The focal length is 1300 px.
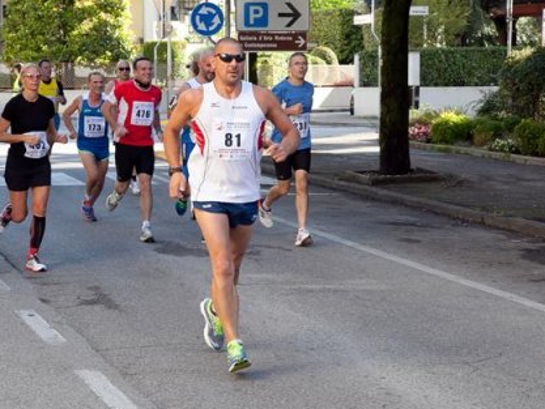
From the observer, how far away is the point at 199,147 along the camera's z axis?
771cm

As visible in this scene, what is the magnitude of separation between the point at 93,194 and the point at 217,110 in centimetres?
765

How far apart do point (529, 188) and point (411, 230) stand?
403cm

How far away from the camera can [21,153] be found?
1166 centimetres

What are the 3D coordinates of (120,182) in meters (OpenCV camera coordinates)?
(-1.68, -0.25, 14.29)

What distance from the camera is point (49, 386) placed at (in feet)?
23.4

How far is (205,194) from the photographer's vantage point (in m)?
7.65

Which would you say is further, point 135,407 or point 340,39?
point 340,39

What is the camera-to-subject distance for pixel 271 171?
22.5m

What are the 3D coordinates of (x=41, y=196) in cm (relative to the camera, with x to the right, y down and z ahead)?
(-208, -7, 1160)

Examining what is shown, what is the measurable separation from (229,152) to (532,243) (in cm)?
670

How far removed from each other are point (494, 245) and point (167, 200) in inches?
218

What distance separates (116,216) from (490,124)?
463 inches

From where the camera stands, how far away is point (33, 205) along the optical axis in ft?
38.1

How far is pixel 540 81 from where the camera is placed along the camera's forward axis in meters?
25.1

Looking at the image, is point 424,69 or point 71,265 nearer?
point 71,265

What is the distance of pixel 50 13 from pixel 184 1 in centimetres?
1160

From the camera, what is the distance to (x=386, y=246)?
13.2m

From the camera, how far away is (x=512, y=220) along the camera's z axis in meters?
14.7

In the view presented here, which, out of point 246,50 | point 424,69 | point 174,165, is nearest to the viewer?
point 174,165

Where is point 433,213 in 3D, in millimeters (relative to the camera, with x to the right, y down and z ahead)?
(2022, 115, 16410)

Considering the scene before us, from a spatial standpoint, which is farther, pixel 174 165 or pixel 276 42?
pixel 276 42

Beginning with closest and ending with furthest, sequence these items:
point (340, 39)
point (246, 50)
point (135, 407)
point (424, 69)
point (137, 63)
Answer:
point (135, 407), point (137, 63), point (246, 50), point (424, 69), point (340, 39)
